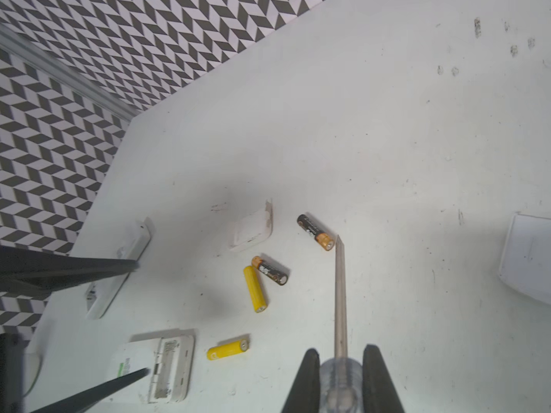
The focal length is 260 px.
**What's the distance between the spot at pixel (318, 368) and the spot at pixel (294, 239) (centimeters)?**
16.5 cm

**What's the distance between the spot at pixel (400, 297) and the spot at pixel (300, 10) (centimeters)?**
44.3 cm

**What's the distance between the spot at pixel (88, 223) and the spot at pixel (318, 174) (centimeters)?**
64.1 cm

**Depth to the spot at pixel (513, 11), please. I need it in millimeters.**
174 mm

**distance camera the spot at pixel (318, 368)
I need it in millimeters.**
78 mm

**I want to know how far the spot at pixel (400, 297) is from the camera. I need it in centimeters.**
15.4 cm

